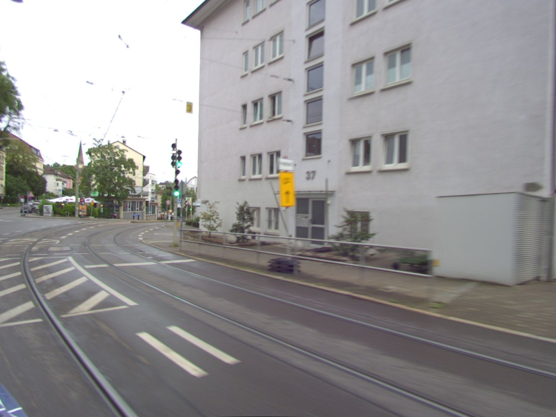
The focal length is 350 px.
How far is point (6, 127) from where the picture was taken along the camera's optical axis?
30896 millimetres

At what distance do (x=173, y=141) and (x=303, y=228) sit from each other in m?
7.42

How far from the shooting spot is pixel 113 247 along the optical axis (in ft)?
50.7

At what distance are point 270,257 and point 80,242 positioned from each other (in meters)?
12.0

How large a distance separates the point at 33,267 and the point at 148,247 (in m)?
6.36

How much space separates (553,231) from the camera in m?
9.10

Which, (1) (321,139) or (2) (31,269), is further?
(1) (321,139)

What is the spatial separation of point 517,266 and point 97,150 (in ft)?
218

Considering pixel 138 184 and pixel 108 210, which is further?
pixel 138 184

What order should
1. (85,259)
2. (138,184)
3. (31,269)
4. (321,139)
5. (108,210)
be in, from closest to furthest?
(31,269), (85,259), (321,139), (108,210), (138,184)

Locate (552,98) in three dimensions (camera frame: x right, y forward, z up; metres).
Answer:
(6.87, 9.03, 2.69)

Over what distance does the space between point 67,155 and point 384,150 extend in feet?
96.2

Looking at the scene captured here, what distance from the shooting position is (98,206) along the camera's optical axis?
6447cm

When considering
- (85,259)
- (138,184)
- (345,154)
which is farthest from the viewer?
(138,184)

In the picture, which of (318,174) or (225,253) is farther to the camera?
(318,174)

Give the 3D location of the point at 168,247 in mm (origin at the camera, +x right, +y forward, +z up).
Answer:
(-4868, 15236, -1702)

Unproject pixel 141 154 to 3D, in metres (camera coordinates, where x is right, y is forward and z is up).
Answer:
(-29.50, 73.93, 11.41)

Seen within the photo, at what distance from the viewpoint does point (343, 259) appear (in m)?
10.2

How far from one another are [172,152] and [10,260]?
806 cm

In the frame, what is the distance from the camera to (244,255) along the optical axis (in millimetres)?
11910

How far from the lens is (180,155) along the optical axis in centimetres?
1660

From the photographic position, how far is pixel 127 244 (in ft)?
56.3

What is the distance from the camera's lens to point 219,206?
20840 millimetres
